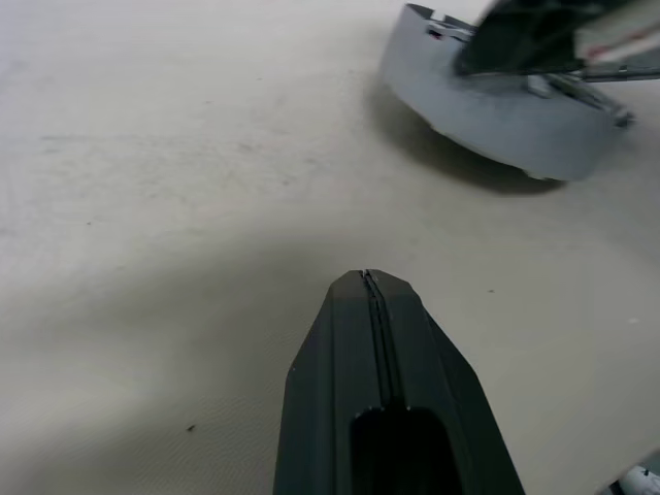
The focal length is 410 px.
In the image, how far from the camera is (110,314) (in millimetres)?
103

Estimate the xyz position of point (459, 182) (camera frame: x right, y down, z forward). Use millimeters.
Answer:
(49, -25, 154)

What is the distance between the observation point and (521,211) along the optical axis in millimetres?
148

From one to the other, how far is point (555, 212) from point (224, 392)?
0.130 metres

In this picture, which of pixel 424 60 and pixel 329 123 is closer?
pixel 424 60

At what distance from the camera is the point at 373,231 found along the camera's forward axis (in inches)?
5.23

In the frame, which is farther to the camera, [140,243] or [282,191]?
[282,191]

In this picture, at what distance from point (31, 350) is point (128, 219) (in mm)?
45

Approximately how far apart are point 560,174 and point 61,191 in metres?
0.168

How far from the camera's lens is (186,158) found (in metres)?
0.146

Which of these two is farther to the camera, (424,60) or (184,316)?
(424,60)

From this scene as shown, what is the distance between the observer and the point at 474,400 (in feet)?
0.205

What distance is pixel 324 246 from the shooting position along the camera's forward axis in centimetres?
12.6

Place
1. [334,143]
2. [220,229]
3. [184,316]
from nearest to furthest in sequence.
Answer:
[184,316], [220,229], [334,143]

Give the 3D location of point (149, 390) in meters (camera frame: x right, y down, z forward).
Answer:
(-0.041, 0.033, 0.092)

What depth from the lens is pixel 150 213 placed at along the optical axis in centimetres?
12.7

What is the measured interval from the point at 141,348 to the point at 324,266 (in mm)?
53

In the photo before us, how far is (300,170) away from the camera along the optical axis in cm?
14.9

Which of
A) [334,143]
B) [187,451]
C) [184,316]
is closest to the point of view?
[187,451]

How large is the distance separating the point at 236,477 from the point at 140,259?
0.212 feet

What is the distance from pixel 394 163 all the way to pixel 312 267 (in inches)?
2.38

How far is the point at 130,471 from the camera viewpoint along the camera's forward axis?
3.21 inches

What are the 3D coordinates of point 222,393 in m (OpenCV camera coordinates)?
(-0.025, 0.034, 0.094)
